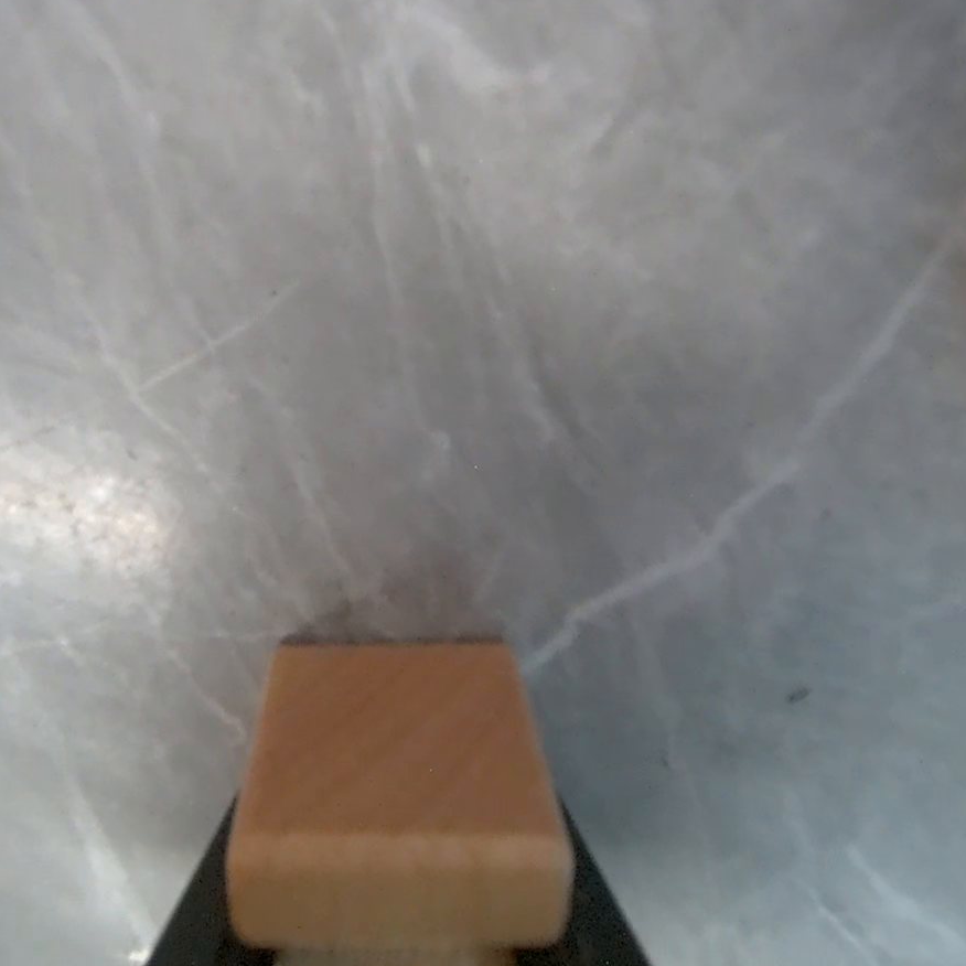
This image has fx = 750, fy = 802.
Question: What width must the gripper clear to close on the small wood block @ (x=395, y=835), in centimetres? Answer in a sentence.
Answer: The width across the small wood block @ (x=395, y=835) works out to 2.9 centimetres.

Question: what depth is the small wood block @ (x=395, y=835) at
[centimetres] Answer in a sentence.
Answer: Along the camera's viewing axis, the small wood block @ (x=395, y=835) is 6.5 centimetres out.

